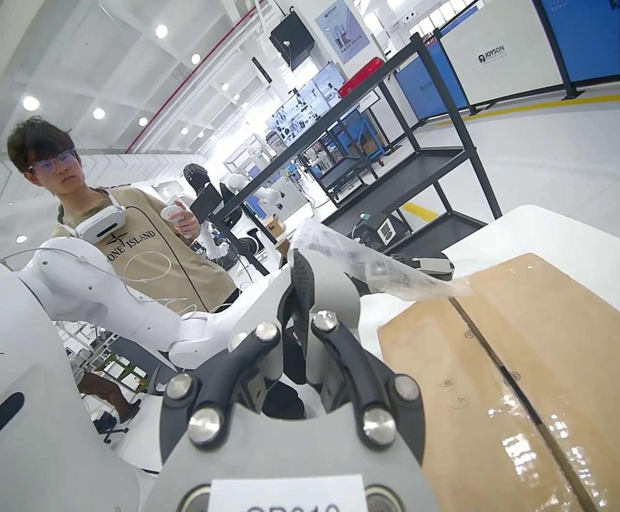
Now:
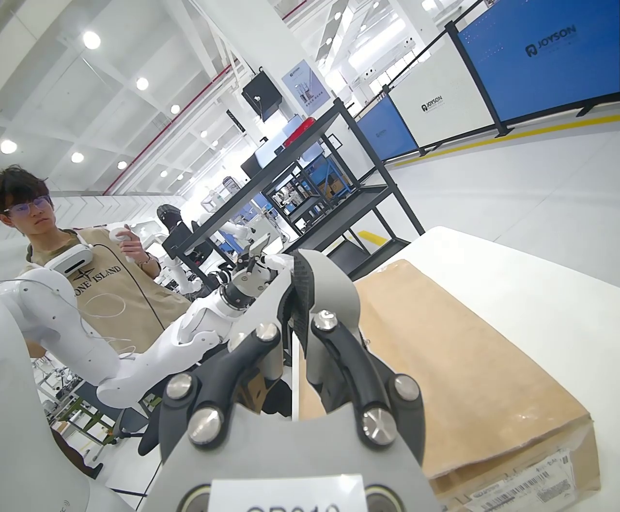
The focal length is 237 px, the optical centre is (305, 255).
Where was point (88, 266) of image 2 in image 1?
[121, 230]
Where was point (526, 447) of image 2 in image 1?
out of view
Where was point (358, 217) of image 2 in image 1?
[424, 185]
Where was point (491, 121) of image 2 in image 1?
[559, 80]
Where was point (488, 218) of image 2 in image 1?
[554, 194]
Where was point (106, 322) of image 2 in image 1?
[143, 290]
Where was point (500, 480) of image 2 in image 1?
out of view
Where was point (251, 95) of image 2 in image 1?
[280, 40]
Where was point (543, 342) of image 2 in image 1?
out of view
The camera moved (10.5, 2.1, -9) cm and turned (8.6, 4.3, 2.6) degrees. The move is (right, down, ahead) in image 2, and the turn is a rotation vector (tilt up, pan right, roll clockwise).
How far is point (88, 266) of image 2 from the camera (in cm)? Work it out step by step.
Match in image 1: (121, 230)
Lens distortion: too large to triangulate
Estimated depth ≈ 83.6 cm
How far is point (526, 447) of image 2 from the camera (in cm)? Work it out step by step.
Match in image 1: out of view, so can't triangulate
Estimated depth ≈ 14.8 cm
